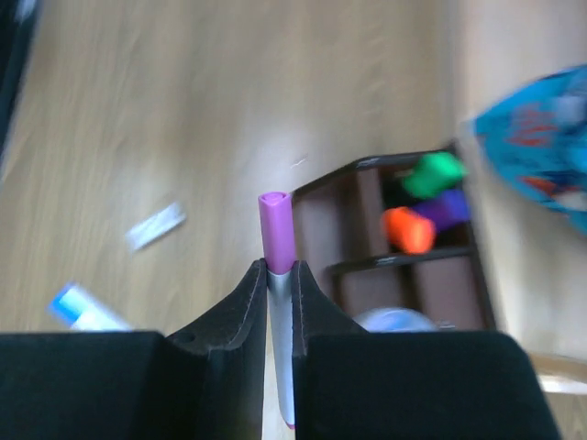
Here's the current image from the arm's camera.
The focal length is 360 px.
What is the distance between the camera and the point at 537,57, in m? About 0.483 m
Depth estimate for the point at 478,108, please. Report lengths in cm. About 45.2 cm
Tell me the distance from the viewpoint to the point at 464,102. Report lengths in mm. About 397 mm
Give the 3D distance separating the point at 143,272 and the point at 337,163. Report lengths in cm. About 24.1 cm
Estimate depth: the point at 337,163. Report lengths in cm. About 41.6 cm
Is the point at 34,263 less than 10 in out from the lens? No
